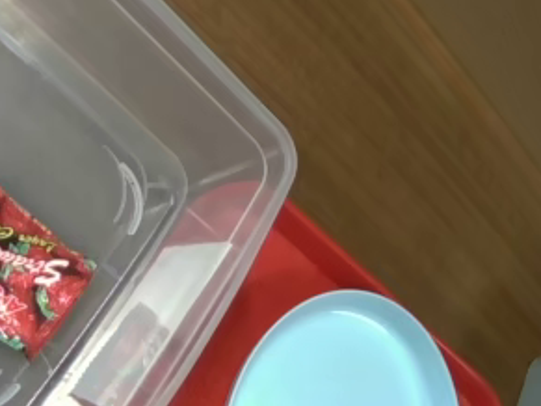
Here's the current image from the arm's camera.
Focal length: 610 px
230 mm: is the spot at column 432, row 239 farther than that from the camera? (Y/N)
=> Y.
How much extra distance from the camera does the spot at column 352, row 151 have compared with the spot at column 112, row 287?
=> About 122 mm.
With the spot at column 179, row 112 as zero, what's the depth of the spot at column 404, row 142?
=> About 173 mm.
